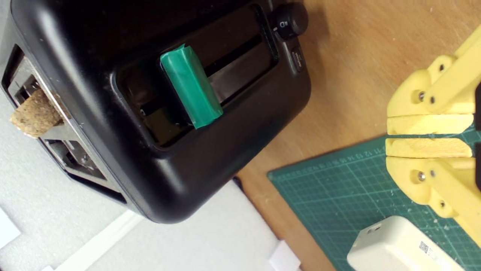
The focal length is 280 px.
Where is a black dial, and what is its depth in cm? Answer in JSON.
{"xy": [289, 20], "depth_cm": 30.3}
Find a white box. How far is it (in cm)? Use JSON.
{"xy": [398, 246], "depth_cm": 39.9}
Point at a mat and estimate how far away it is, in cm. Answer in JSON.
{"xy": [338, 180], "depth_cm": 47.6}
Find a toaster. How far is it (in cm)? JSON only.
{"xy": [93, 94], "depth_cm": 19.6}
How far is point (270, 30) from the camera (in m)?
0.307
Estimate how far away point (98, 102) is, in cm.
19.8
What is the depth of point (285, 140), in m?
0.514
